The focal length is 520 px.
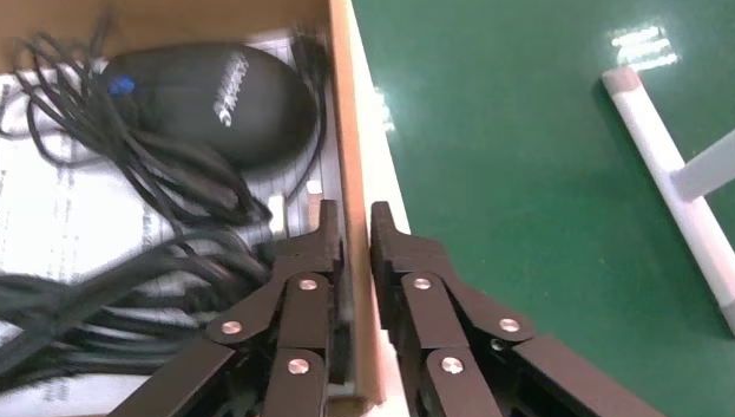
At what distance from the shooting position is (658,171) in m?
0.94

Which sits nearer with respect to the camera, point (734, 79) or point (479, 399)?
point (479, 399)

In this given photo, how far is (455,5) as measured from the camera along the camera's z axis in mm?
1047

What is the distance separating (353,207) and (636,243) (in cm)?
90.2

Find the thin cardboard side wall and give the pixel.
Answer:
(350, 158)

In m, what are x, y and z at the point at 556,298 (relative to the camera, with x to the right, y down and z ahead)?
(0.315, 0.151, 0.888)

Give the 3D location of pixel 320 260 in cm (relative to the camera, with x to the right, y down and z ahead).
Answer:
(-1.2, 1.3, 12.5)

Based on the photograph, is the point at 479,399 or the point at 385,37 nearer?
the point at 479,399

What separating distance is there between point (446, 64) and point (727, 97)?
52.0 centimetres

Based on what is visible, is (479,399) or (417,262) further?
(417,262)

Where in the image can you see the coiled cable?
(26,312)

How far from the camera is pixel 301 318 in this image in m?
0.10

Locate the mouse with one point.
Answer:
[215, 101]

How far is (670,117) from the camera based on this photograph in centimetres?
98.9

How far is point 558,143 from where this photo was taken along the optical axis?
96.9 centimetres

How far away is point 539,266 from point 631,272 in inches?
6.05

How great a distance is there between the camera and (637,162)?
0.96 m

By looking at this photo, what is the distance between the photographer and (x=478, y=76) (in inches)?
39.52

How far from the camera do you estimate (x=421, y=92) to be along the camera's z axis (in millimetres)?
992

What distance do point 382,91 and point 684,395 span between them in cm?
71.7
